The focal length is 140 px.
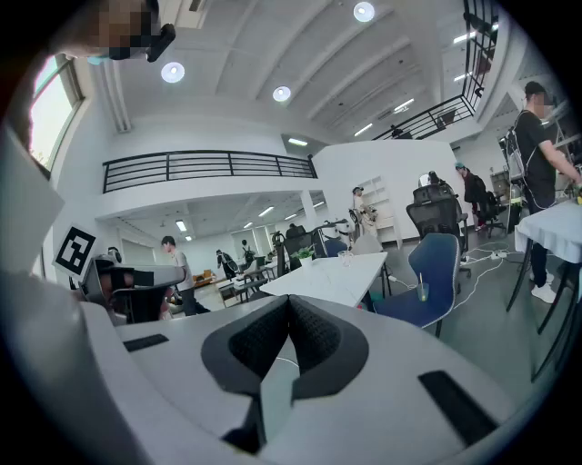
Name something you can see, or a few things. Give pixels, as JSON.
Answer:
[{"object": "cup", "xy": [424, 293]}]

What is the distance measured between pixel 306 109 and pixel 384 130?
3896mm

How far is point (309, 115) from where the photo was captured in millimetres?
4882

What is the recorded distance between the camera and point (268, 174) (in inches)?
148.38

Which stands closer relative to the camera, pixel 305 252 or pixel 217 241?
pixel 305 252

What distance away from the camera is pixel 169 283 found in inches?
5.67

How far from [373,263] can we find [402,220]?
306.8 centimetres

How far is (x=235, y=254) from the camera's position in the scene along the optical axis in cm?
687.7

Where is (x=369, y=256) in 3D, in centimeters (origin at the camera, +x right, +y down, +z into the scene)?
(57.5, 19.6, 91.9)

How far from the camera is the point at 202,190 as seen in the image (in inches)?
99.04

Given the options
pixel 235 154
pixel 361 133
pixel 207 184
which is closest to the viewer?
pixel 207 184

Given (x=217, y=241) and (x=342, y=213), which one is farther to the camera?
(x=217, y=241)

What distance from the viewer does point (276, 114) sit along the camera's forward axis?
4.127 meters

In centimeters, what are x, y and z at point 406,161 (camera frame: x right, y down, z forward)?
(271.4, -162.9, 248.2)

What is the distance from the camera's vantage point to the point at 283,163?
4.090m

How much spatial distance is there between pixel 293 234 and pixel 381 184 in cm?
266.7

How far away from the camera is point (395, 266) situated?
6.786ft

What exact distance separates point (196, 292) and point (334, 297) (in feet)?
19.941
